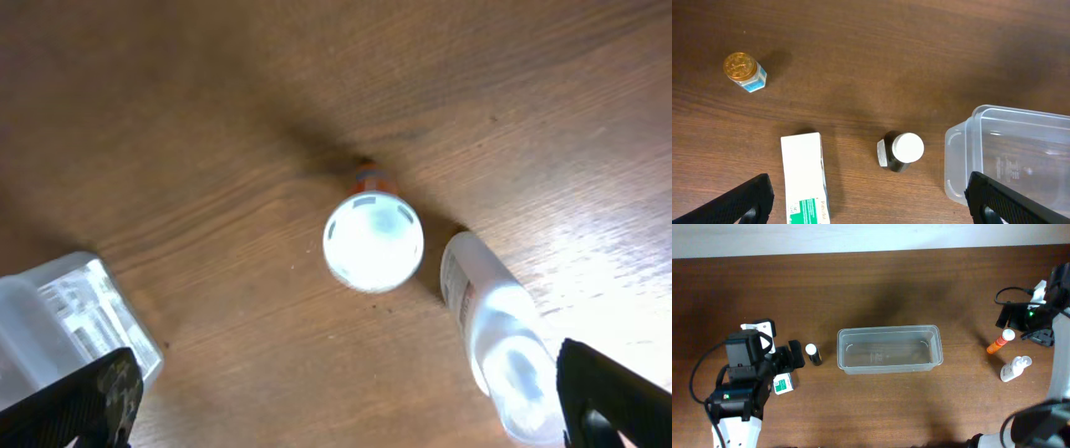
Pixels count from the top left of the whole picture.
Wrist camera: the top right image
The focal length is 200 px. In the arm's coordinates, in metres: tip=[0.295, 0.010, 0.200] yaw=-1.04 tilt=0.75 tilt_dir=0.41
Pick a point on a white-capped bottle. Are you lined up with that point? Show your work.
White-capped bottle: at (899, 151)
Where the gripper would land if it went straight down: (853, 175)
Error right in the image: about 0.041 m
Error up in the image: about 0.026 m
Image right, in the arm's axes = (cos(yaw), sin(yaw)) = (cos(-1.04), sin(-1.04)) = (0.506, -0.862)
Image up, in the arm's axes = (-sin(yaw), cos(yaw)) = (0.862, 0.506)
Move = error right * image right + error up * image up = 0.041 * (0.506, -0.862) + 0.026 * (0.862, 0.506) = (0.043, -0.022) m
Goal = tip + move = (0.295, 0.010) + (0.043, -0.022) = (0.338, -0.012) m
Distance to move = sqrt(0.043^2 + (-0.022)^2) = 0.048 m
Lined up (within 0.02 m)? 0.048 >= 0.02, so no
